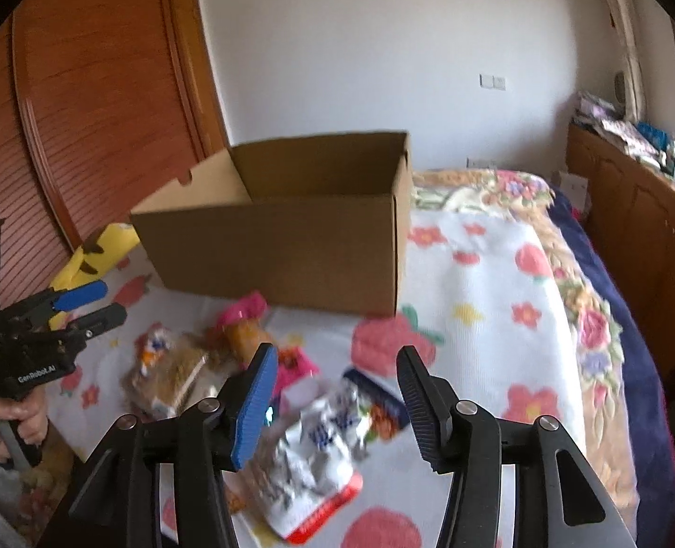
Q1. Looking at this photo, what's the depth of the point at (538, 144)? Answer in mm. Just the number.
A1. 1477

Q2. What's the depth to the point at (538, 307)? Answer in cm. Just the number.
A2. 24.6

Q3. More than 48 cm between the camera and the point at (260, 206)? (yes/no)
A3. No

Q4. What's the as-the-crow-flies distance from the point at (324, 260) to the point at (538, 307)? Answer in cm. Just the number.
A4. 22.1

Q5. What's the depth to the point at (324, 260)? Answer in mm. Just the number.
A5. 240

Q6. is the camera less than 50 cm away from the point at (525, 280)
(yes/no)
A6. Yes

